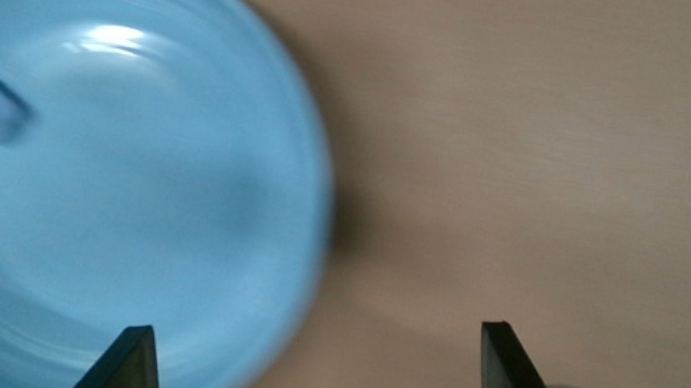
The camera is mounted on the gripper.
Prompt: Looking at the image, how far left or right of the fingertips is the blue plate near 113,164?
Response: Left: 9.2 centimetres

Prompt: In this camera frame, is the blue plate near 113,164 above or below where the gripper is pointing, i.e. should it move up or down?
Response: Up

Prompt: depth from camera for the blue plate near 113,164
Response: Approximately 23.5 centimetres

